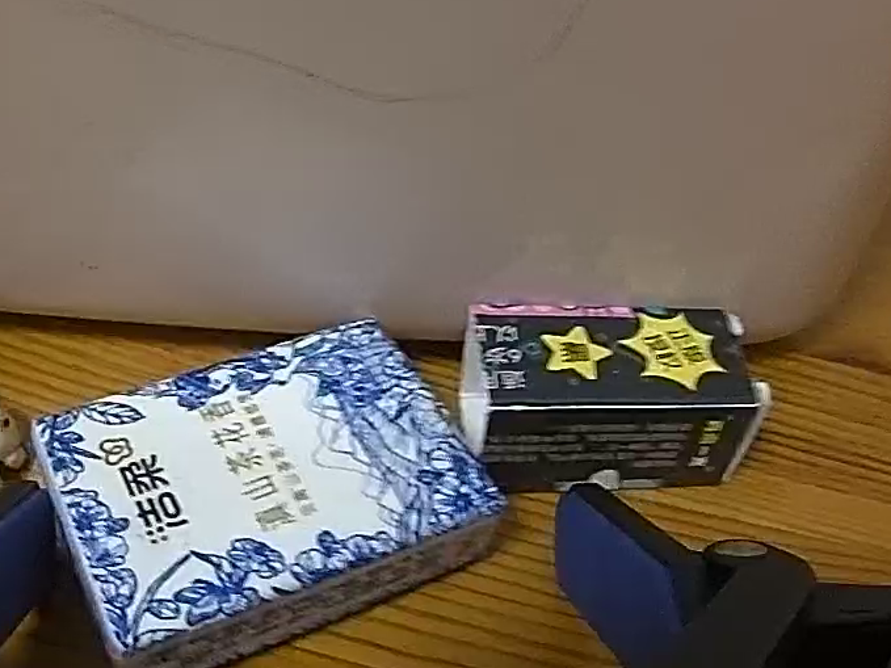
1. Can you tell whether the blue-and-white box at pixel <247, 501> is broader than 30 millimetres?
yes
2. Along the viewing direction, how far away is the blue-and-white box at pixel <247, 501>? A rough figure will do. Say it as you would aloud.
one hundred forty-one millimetres
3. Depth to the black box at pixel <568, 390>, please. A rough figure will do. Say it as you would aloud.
one hundred fifty-eight millimetres
